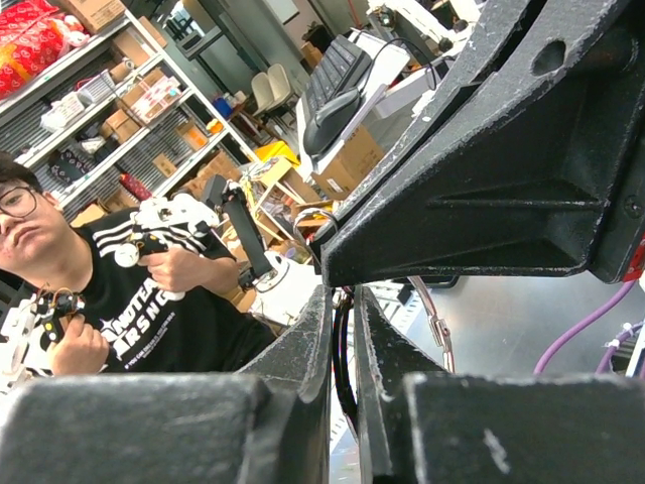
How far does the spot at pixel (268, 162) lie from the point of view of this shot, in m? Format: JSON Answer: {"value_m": 3.346}
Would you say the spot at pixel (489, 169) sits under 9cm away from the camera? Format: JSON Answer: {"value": false}
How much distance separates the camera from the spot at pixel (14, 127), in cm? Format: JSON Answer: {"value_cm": 309.5}
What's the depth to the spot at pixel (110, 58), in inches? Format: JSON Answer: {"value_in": 130.0}
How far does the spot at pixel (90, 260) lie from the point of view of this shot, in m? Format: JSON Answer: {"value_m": 0.919}
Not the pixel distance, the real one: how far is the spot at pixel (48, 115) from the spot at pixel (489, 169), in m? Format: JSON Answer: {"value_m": 3.637}
